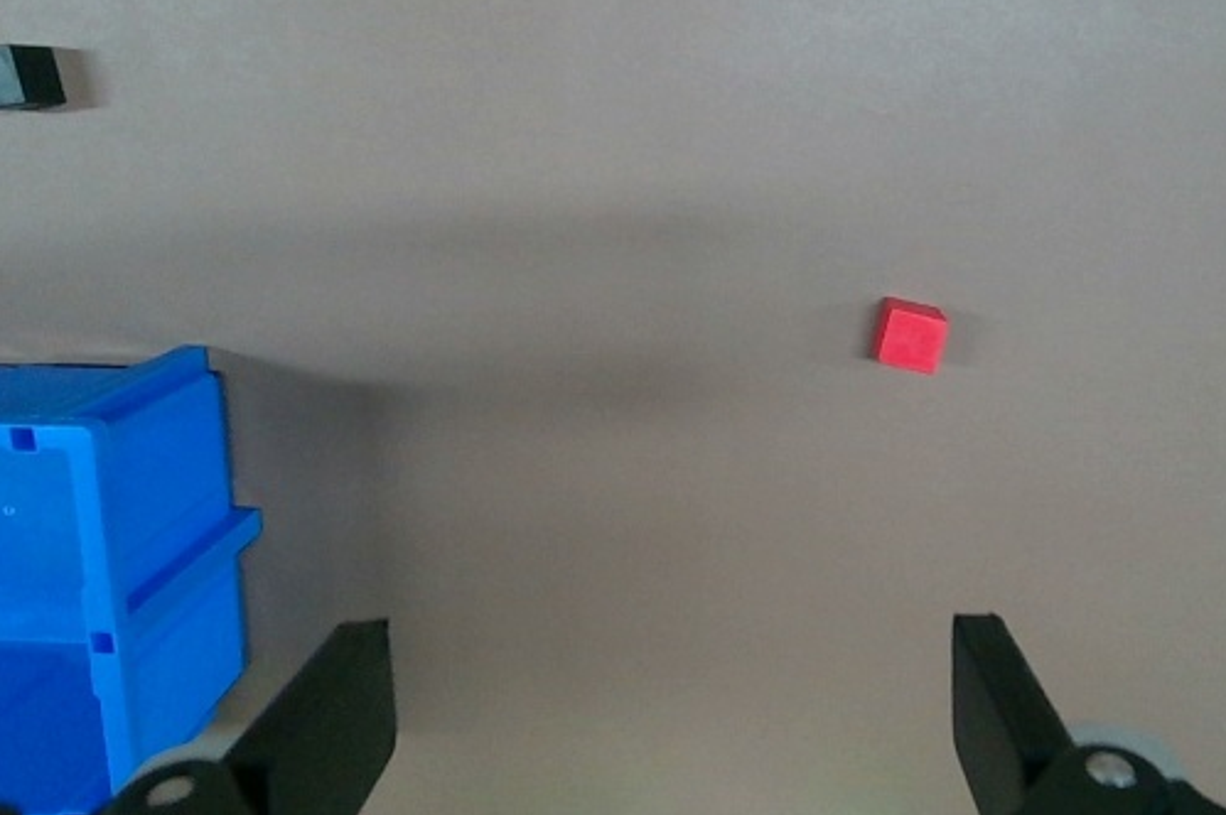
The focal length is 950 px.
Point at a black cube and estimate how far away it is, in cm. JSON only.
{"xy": [6, 77], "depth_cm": 56.1}
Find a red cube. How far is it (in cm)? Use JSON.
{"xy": [912, 332], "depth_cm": 57.2}
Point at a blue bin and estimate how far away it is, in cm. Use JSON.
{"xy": [99, 531], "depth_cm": 50.3}
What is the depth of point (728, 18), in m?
0.566
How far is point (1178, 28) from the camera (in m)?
0.552
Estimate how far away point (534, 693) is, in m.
0.675
